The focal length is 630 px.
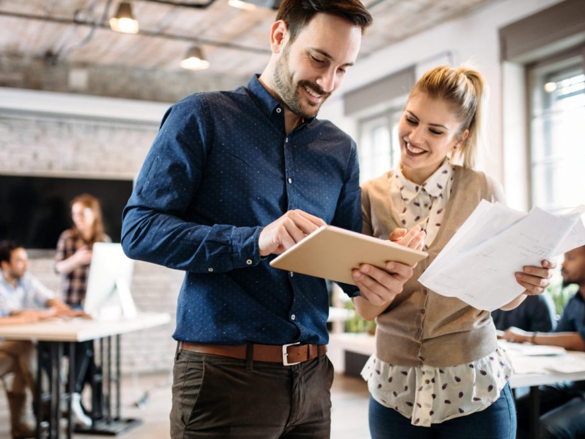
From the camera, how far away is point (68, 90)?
21.9 ft

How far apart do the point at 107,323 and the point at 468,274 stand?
3211 millimetres

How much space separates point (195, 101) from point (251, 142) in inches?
5.7

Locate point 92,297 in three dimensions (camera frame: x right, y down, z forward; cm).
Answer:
(-132, 51, 414)

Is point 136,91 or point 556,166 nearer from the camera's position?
point 556,166

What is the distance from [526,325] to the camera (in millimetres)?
3825

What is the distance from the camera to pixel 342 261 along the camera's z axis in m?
1.17

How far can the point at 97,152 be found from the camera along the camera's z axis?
6774 millimetres

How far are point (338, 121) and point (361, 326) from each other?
2.42 meters

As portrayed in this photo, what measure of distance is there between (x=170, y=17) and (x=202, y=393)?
4710 millimetres

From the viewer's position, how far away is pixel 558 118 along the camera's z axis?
15.6 feet

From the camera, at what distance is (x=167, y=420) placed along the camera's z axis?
474cm

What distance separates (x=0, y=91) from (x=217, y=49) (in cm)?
215

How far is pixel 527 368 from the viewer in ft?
8.00

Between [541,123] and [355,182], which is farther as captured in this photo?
[541,123]

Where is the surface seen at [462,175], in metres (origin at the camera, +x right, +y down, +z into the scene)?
(0.46, -0.12, 1.72)

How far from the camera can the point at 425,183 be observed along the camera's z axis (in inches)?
66.9

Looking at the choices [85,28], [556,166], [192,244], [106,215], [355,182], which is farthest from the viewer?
[106,215]

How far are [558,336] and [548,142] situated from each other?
2.15m

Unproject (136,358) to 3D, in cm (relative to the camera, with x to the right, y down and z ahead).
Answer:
(-167, 150, 676)

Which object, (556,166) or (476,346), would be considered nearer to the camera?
(476,346)

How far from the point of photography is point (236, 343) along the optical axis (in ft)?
3.99

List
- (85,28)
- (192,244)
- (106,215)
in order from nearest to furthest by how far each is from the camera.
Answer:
(192,244) < (85,28) < (106,215)
